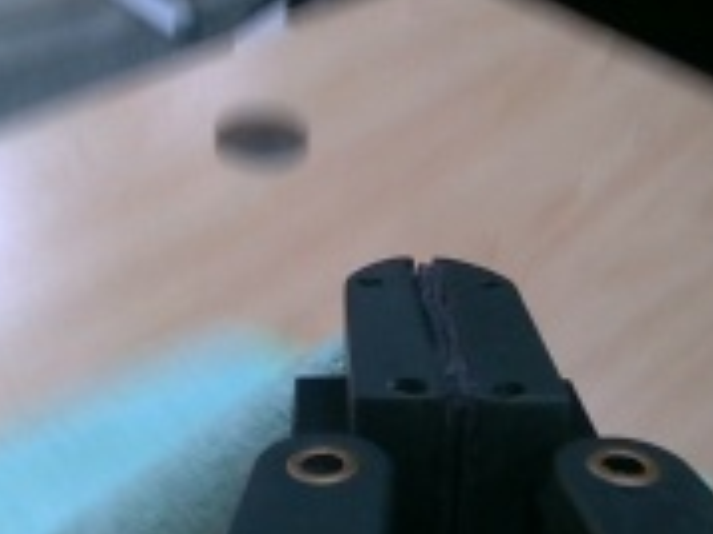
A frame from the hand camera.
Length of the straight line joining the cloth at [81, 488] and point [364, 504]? 24.4 cm
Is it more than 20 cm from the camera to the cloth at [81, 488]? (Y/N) Y
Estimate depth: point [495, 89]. 52.1 cm
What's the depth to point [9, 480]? 29.2 cm
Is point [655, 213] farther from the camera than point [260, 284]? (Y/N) Y
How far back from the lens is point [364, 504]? 7.2 cm
